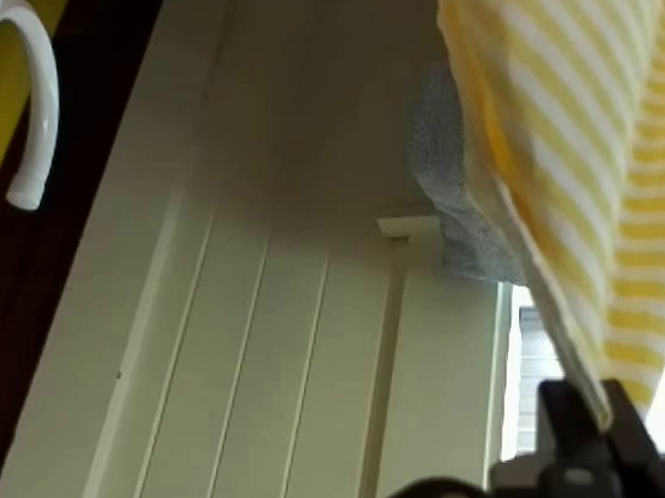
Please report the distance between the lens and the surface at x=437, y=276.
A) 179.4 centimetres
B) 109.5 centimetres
B
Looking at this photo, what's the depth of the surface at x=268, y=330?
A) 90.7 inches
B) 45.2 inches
B
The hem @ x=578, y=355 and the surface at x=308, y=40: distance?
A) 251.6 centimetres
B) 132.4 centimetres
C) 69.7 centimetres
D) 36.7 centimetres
B
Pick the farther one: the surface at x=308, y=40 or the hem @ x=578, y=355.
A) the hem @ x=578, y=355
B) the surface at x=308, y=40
B
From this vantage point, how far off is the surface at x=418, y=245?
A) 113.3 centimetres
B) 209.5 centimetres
A
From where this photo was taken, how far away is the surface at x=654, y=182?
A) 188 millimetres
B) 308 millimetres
A
